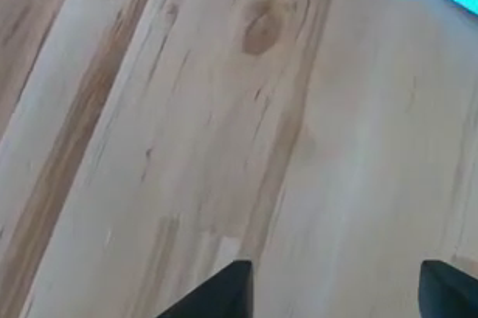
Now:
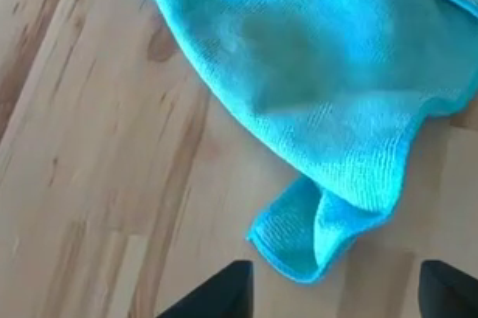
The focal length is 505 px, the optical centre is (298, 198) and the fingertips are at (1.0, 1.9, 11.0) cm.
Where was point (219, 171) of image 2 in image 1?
[316, 173]
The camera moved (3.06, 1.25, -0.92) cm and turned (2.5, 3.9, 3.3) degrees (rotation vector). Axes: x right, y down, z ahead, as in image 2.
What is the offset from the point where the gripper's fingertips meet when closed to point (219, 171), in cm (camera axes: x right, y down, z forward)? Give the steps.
In image 1: (316, 173)
Lens distortion: small
With the camera's turn undone = (316, 173) rotated by (-2.5, -3.9, -3.3) degrees = (281, 195)
Shift in x = 281 - 219 = 62 px
Pixels from centre = 281 - 298 = -17 px
Depth = (focal length * move right - pixels from centre * move ahead) / shift = (505 * 3.06 - (-17) * (-0.92)) / 62 = (1545.3 - 15.64) / 62 = 1529.66 / 62 = 24.7 cm
Right of the camera = (x - centre x) * depth / focal length = (219 - 298) * 24.7 / 505 = -3.9 cm
Down from the camera = (y - centre y) * depth / focal length = (171 - 198) * 24.7 / 505 = -1.3 cm
Offset = (right, down, depth) - fingertips = (-3.9, -1.3, 24.7) - (1.0, 1.9, 11.0) = (-4.9, -3.2, 13.7) cm
Would the fingertips close on that exact spot? no
